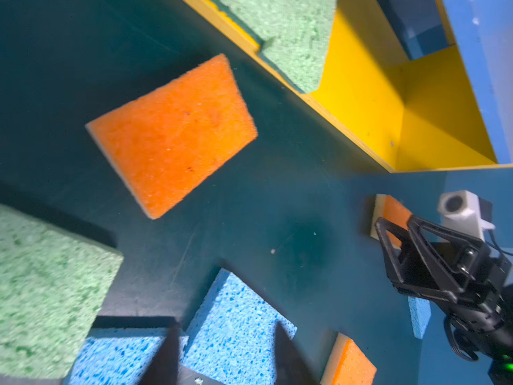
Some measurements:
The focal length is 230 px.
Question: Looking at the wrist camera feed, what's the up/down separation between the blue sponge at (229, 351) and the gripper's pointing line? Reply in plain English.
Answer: Approximately 121 mm down.

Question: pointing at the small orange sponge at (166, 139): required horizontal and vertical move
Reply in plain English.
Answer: 39 mm to the left and 47 mm up.

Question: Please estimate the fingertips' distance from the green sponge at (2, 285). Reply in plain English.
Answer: Looks like 118 mm.

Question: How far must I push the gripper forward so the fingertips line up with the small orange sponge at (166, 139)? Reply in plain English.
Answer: Still 98 mm.

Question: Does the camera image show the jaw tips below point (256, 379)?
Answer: No.

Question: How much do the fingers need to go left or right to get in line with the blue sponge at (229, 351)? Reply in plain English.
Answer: 4 mm to the right to line up with the blue sponge at (229, 351).

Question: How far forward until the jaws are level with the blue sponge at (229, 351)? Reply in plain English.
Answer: Close to 66 mm.

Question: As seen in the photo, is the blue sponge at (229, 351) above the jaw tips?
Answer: No.

